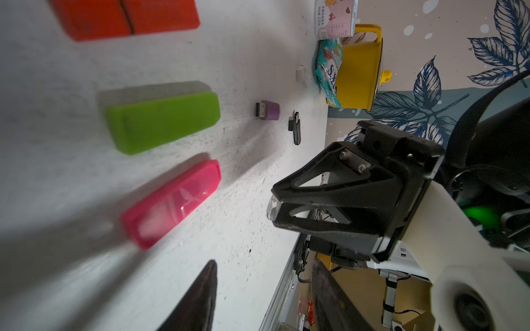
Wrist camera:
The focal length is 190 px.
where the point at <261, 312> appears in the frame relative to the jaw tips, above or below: below
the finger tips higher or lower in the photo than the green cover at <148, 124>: lower
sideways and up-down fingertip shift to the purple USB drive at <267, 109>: 0.4 centimetres right / 4.9 centimetres up
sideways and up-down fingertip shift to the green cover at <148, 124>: 4.7 centimetres left / 6.7 centimetres up
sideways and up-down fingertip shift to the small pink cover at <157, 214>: 4.9 centimetres left / 3.0 centimetres up
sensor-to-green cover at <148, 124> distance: 7.5 centimetres
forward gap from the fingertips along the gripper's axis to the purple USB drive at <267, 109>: 11.9 centimetres
